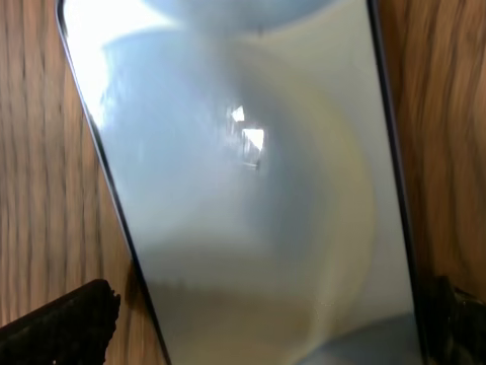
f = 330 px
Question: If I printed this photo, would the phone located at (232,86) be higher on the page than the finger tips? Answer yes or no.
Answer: yes

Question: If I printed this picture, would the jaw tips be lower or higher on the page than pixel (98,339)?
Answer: higher

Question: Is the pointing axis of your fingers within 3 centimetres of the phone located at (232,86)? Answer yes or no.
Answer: no

